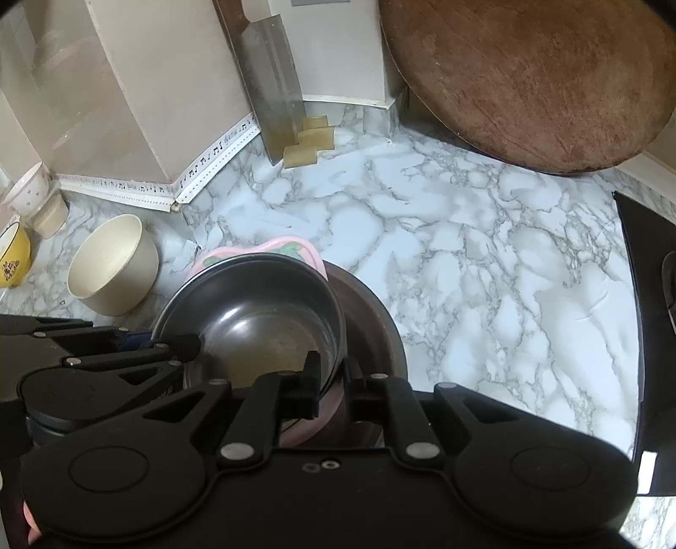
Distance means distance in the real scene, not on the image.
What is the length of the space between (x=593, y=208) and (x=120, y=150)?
1.931ft

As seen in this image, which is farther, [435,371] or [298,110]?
[298,110]

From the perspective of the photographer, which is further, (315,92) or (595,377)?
(315,92)

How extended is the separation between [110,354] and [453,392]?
0.144 meters

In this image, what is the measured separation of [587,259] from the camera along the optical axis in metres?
0.263

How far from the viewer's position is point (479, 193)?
330mm

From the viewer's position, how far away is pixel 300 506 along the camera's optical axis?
43 millimetres

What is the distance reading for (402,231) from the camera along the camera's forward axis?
309 millimetres

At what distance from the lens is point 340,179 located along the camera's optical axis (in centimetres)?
36.6

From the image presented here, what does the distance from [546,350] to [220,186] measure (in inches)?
14.78

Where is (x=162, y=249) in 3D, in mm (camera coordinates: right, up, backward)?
(-205, 46, -339)

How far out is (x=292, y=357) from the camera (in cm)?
17.8

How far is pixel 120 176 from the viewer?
1.036 feet

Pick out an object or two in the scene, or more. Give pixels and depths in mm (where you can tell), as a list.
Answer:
- round wooden board (528, 80): 248 mm
- yellow bowl (15, 258)
- wider dark steel dish (372, 321): 187 mm
- small white cup (30, 186)
- black stove (651, 296)
- cleaver (275, 89): 339 mm

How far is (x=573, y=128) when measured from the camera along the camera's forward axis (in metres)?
0.264

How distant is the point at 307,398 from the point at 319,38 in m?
0.418

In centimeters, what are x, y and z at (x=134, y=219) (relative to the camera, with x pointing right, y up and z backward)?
(-22.1, 7.5, -29.6)

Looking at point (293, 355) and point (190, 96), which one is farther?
point (190, 96)
